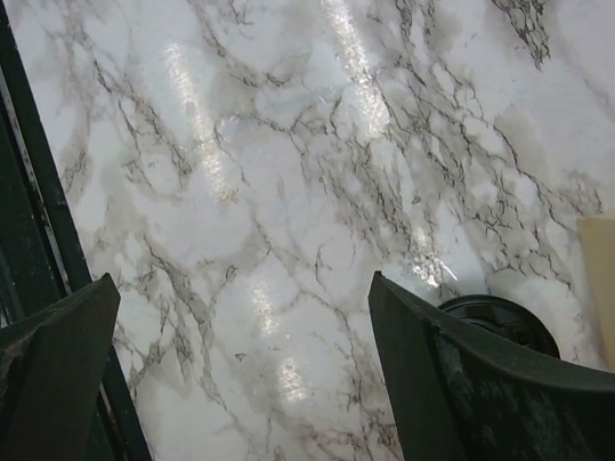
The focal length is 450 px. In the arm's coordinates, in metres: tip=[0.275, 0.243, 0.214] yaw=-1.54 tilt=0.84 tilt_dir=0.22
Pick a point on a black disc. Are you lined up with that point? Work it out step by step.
Black disc: at (493, 314)
Going straight down, the gripper lands at: (306, 241)
Gap right in the image: about 0.128 m
Gap up in the image: about -0.047 m
Image right, in the arm's axes = (cos(yaw), sin(yaw)) = (cos(-1.54), sin(-1.54)) = (0.031, -1.000)
Image up, in the arm's axes = (-sin(yaw), cos(yaw)) = (1.000, 0.031)
Move = gap right * image right + gap up * image up = 0.128 * (0.031, -1.000) + (-0.047) * (1.000, 0.031) = (-0.043, -0.129) m
Target = tip + move = (0.275, 0.243) + (-0.043, -0.129) = (0.232, 0.114) m
Length of the move = sqrt((-0.043)^2 + (-0.129)^2) = 0.136 m
Lined up (within 0.02 m)? 0.136 >= 0.02, so no
